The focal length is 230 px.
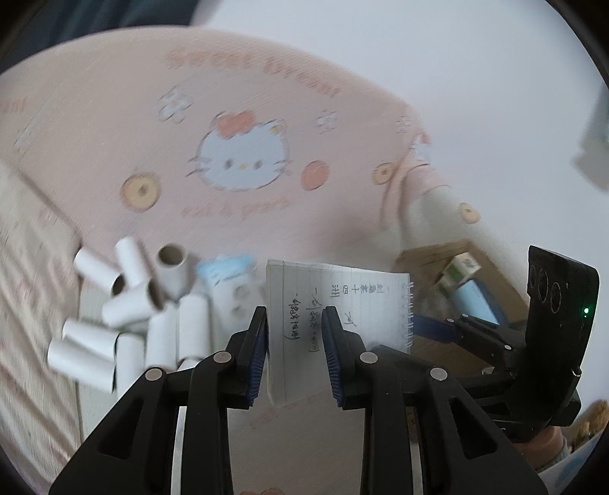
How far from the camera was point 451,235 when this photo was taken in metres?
0.48

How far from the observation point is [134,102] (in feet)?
0.76

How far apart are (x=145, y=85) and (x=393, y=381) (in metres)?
0.43

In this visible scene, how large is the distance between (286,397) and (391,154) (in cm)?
63.0

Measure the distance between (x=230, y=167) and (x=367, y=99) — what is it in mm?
371

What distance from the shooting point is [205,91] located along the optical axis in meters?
0.29

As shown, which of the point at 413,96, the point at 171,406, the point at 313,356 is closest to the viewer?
the point at 171,406

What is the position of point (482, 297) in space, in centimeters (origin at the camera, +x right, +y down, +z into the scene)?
(32.7, 8.2, 32.8)

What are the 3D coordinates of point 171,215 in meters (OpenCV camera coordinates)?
(-0.221, -0.063, 0.353)

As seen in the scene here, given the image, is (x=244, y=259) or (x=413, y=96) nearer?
(x=244, y=259)

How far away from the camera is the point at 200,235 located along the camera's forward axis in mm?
394

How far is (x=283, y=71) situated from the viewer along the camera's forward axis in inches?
13.46

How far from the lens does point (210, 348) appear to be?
272 millimetres

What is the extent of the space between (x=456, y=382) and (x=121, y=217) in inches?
17.32

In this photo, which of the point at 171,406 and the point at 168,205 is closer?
the point at 171,406

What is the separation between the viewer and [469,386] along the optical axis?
0.06 m

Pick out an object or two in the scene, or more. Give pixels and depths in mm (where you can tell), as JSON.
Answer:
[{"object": "pink Hello Kitty mat", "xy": [243, 159], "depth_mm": 395}, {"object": "cream blanket", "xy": [22, 305]}, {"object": "blue tissue pack", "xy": [228, 281], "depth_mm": 339}, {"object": "white spiral notepad", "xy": [338, 300]}]

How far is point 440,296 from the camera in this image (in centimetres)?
41.2
